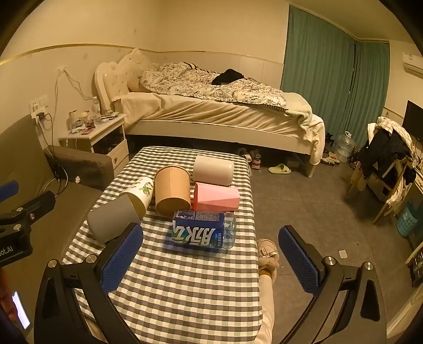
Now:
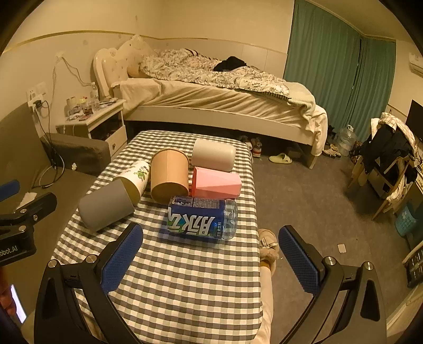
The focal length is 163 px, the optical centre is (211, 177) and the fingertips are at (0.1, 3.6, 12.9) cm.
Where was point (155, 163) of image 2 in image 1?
[159, 179]
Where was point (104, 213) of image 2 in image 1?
[112, 226]
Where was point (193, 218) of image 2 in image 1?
[195, 230]
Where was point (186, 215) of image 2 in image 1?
[189, 227]
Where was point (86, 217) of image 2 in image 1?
[95, 230]
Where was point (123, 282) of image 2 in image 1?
[130, 289]
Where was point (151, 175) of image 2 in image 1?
[156, 190]
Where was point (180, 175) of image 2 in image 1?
[182, 190]
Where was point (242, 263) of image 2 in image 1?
[241, 270]
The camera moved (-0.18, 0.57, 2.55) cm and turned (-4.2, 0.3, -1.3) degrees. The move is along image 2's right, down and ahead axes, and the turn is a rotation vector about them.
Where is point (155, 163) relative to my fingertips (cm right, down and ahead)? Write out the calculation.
In image 1: (159, 179)
Lens distortion: small
Corrected for the turn = (159, 179) rotated by (4.2, -0.3, 1.3) degrees = (158, 166)
Disparity in x = 158 - 155 = 3 px, too small to triangulate
Estimated depth: about 31.6 cm
Right of the camera: about -11.3 cm
Down from the camera: about -2.9 cm
From the fingertips = (right, down, depth) - fingertips = (-11.3, -2.9, 31.6) - (0.1, 3.6, 12.9) = (-11.4, -6.5, 18.7) cm
Between the fingers? no
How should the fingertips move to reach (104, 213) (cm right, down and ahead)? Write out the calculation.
In image 1: (112, 226)
Lens distortion: too large to triangulate
Estimated depth: about 23.4 cm
Right of the camera: about -18.5 cm
Down from the camera: about 6.2 cm
From the fingertips = (right, down, depth) - fingertips = (-18.5, 6.2, 23.4) - (0.1, 3.6, 12.9) = (-18.6, 2.6, 10.5) cm
Between the fingers? no
